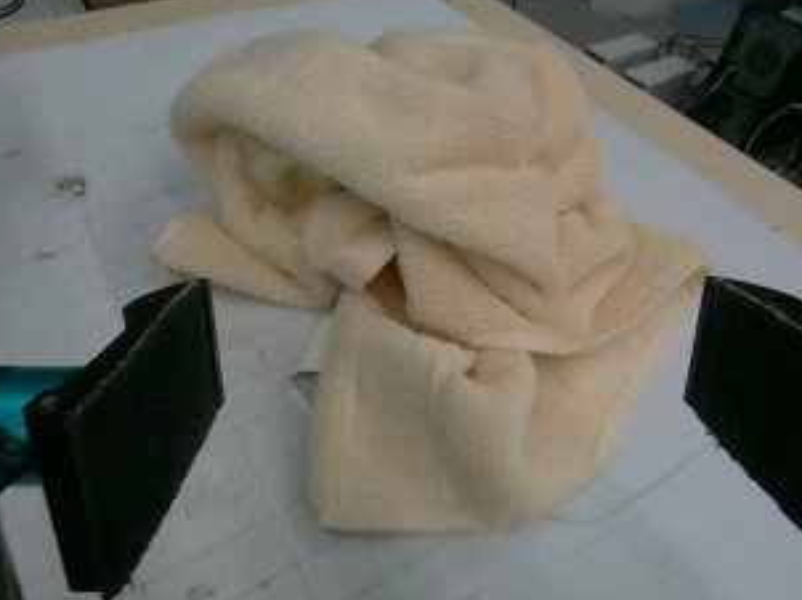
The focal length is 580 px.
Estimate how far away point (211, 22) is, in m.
0.467
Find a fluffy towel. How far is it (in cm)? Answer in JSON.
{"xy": [394, 155], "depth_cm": 20.6}
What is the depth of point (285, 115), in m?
0.213
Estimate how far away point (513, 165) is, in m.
0.222
